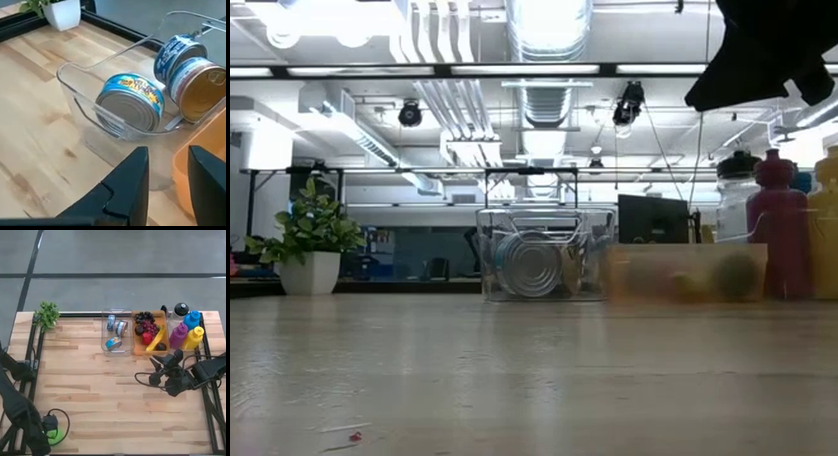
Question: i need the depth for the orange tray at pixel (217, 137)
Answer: Approximately 32.7 cm

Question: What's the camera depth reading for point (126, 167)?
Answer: Approximately 8.5 cm

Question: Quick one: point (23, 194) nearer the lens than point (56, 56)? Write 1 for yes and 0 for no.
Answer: 1

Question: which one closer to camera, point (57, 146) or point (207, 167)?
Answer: Point (207, 167)

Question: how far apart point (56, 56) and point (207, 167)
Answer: Approximately 53.1 cm

